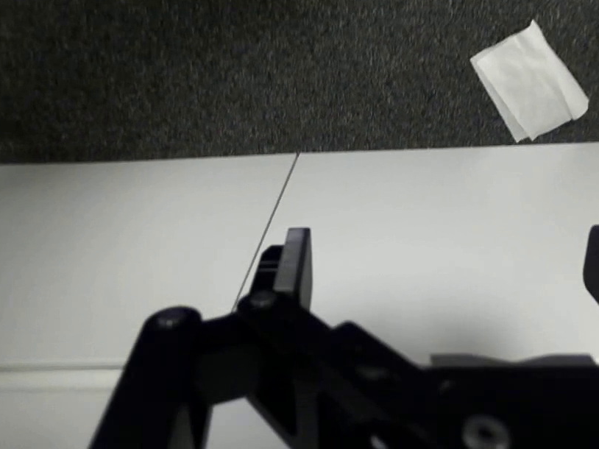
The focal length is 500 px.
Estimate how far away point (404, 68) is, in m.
0.962
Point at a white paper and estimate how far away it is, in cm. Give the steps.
Location: (536, 93)
Opposite edges: (504, 40), (556, 127)
Size in pixels = √((556 − 504)² + (127 − 40)²) = 101 px
Real size ≈ 19.5 cm
Distance from the camera = focal length × real size / size in pixels = 500 × 19.5 / 101 = 96.5 cm
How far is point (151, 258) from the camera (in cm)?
58.7
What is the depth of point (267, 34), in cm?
95.2
